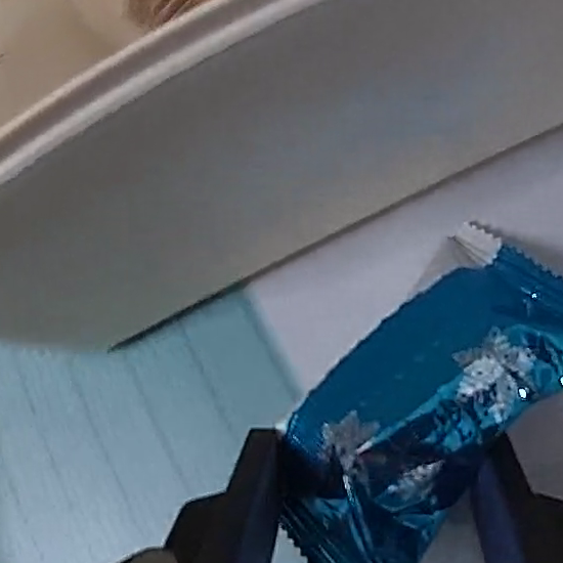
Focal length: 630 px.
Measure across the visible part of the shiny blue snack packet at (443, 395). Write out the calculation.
True size ≈ 7.2 cm
Opposite edges: (305, 555), (552, 272)
Size in the image = sqrt((552 - 305)^2 + (555 - 272)^2) = 376 px
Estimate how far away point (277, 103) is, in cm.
8.2
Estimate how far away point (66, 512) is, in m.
0.140
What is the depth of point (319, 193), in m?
0.118
